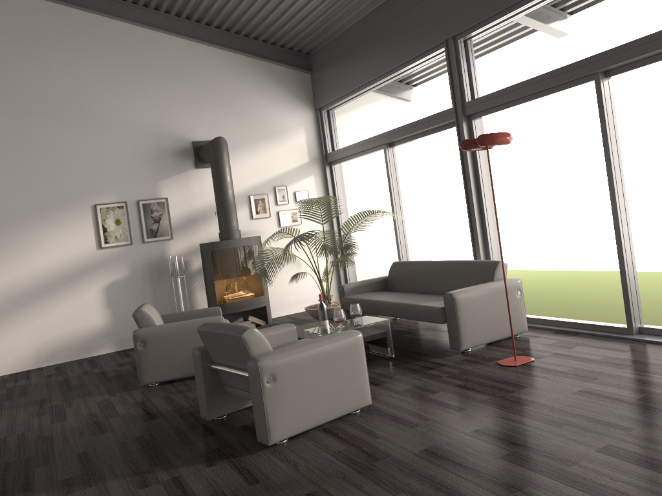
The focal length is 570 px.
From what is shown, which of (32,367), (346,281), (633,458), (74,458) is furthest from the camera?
(346,281)

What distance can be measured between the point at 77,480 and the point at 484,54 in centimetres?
740

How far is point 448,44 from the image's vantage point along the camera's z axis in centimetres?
617

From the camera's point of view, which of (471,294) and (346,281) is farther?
(346,281)

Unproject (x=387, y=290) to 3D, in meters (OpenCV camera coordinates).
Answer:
(0.68, 0.78, 6.90)

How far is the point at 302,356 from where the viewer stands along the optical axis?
353cm

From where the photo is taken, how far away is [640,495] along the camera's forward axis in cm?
235

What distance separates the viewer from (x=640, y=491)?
2374 millimetres

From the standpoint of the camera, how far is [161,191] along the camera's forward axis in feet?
25.6

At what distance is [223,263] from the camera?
7.44 m

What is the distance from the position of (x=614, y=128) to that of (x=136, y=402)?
4626 mm

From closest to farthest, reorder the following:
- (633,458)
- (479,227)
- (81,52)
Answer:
(633,458), (479,227), (81,52)

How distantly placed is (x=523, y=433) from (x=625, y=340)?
2.08 metres

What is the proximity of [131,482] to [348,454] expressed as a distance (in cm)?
121

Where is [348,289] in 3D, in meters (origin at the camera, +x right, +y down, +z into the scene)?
(0.21, 0.74, 6.67)

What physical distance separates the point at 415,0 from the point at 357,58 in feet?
4.55

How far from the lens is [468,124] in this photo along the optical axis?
6.14 meters

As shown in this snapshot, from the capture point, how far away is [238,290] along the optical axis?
7895 millimetres

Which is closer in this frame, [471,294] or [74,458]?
[74,458]

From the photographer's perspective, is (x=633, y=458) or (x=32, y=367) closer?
(x=633, y=458)

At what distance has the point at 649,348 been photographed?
172 inches

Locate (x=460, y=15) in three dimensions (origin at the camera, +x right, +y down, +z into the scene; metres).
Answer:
(1.34, -2.18, 5.93)

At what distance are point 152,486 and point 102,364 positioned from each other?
3.97m
